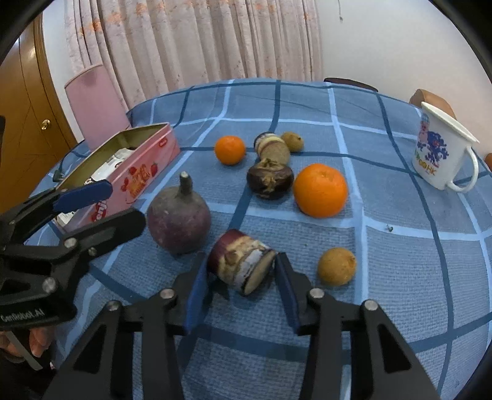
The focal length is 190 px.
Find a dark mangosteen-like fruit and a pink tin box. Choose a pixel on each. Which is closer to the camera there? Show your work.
Dark mangosteen-like fruit: pixel (270, 178), depth ≈ 15.6 cm
Pink tin box: pixel (144, 172), depth ≈ 21.0 cm
Comparison: 15.6 < 21.0
Closer to the camera: dark mangosteen-like fruit
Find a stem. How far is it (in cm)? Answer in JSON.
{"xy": [185, 184], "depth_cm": 11.9}
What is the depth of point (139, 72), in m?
0.759
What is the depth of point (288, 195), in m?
0.173
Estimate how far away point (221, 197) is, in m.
0.183
